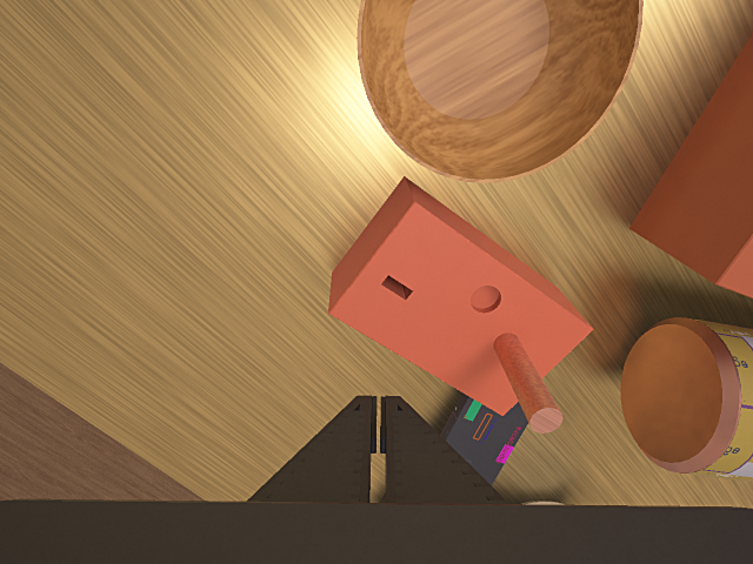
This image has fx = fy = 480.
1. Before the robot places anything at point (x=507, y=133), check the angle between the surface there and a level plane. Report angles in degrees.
46
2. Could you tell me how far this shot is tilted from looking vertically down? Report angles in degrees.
26
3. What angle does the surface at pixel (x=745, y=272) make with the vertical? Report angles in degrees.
90
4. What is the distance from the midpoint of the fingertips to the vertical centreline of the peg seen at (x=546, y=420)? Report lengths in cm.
7
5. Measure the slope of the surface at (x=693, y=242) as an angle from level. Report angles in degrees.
90
